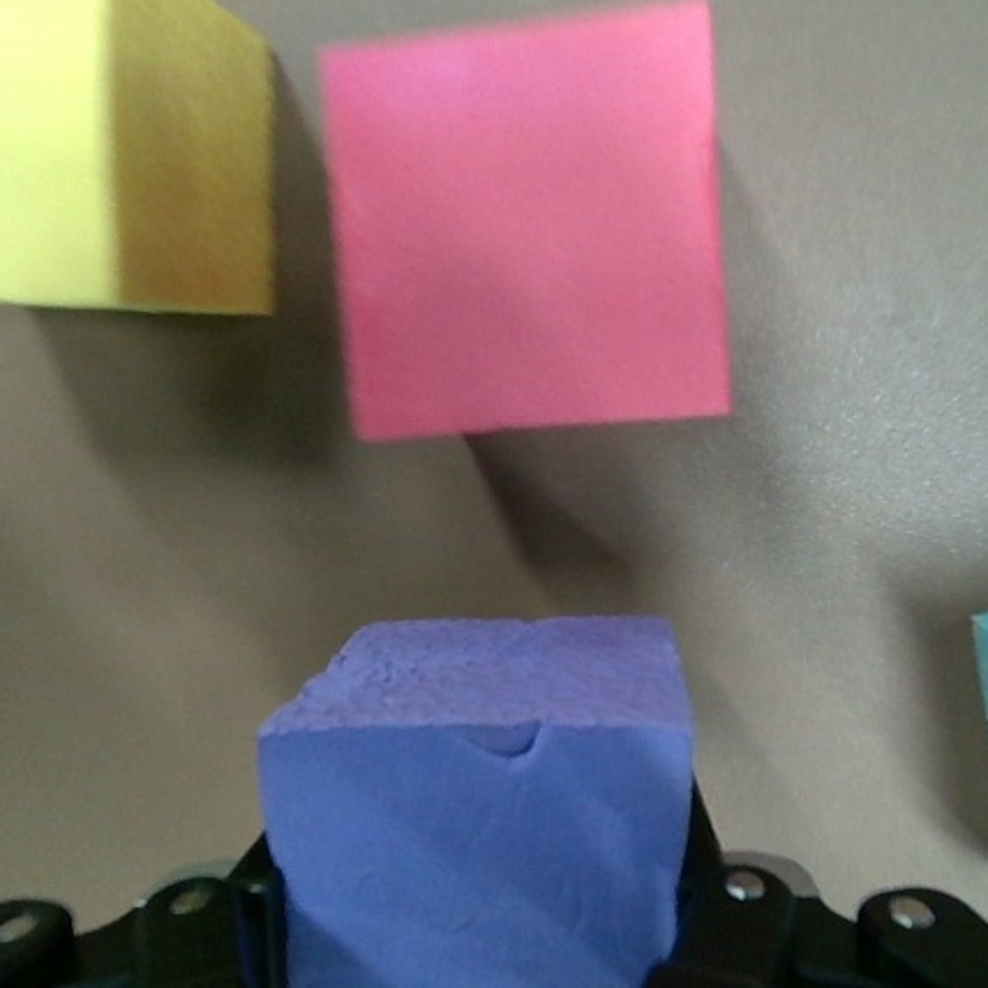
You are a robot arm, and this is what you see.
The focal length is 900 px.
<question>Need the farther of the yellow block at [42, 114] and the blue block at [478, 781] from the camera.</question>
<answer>yellow block</answer>
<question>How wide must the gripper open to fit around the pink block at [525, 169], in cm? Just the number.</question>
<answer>5.8</answer>
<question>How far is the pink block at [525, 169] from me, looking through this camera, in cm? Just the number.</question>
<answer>13.2</answer>
